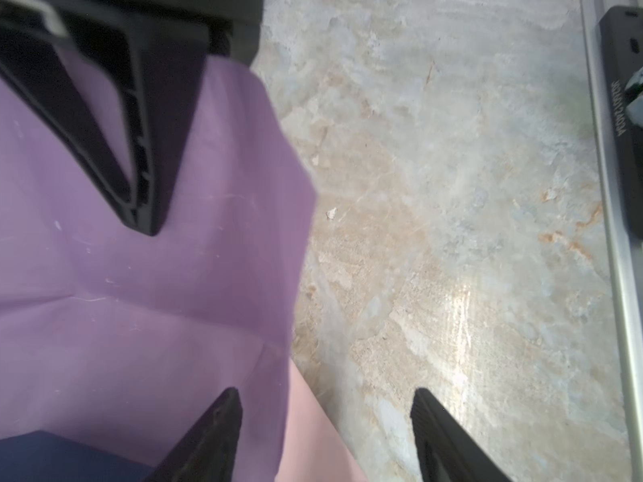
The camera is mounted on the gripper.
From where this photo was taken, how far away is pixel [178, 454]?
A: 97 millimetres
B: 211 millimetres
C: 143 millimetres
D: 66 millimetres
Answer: D
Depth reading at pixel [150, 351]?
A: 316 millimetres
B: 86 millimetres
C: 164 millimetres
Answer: C
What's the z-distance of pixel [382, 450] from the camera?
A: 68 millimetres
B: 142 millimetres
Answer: B
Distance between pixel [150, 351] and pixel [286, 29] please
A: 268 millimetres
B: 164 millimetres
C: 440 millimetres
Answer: A
